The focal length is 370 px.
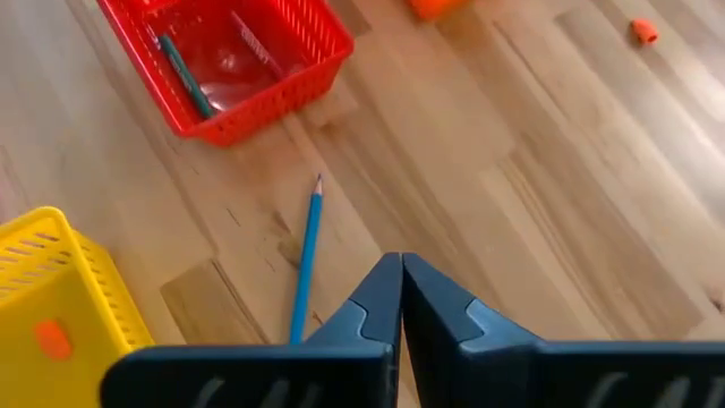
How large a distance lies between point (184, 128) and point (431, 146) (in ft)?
0.517

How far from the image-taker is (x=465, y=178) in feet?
0.846

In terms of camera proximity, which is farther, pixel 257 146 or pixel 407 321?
pixel 257 146

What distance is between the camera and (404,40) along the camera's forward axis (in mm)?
282

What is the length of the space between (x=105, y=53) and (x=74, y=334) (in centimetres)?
19.1

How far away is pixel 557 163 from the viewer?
0.872 feet

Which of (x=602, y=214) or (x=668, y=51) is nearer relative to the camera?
(x=602, y=214)

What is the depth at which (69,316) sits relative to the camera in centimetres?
21.6

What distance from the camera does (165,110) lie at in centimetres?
19.4

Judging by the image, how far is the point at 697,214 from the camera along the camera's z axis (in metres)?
0.264

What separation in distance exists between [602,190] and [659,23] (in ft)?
0.545

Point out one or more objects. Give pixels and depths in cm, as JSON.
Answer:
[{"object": "blue pencil", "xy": [304, 263], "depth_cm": 23.2}]

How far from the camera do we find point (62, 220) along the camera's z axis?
176mm

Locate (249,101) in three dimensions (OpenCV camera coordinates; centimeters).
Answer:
(-6.7, -5.7, 20.2)

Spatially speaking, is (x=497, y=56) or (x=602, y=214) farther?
(x=497, y=56)

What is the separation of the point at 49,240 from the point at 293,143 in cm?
14.6

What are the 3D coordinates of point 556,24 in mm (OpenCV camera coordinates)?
(152, -147, 296)

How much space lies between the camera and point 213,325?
222 millimetres
